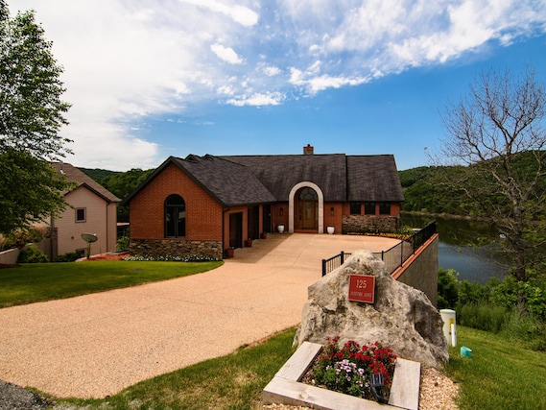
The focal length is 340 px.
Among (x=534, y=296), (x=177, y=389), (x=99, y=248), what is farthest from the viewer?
(x=99, y=248)

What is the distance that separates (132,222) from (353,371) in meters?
16.0

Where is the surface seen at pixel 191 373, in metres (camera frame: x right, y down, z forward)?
(-1.27, 2.64, 5.32)

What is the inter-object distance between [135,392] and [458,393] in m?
4.50

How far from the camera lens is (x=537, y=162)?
1639 centimetres

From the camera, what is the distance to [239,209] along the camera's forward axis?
19089 millimetres

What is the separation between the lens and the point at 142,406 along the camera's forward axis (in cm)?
443

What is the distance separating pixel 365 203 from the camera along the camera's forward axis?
25166 mm

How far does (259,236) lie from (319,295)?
1673 cm

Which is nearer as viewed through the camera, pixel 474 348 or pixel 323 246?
pixel 474 348

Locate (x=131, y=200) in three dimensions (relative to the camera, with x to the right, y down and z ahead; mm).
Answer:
(-7411, -254, 17994)

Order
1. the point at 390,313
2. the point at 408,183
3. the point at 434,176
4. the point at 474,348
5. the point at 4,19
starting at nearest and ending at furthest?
the point at 390,313, the point at 474,348, the point at 4,19, the point at 434,176, the point at 408,183

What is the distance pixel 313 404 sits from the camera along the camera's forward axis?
4.25 metres

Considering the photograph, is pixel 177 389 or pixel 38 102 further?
pixel 38 102

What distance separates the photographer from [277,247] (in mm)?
19847

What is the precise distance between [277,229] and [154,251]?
10.4m

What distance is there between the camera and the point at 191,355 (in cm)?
611

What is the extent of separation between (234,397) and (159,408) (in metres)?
0.95

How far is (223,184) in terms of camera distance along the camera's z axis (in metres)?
19.1

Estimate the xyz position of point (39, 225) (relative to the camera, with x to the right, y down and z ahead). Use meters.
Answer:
(-16.56, 1.43, 24.56)

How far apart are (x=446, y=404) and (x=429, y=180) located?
648 inches

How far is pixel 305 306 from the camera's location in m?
6.34

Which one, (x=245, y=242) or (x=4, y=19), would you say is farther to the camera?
(x=245, y=242)
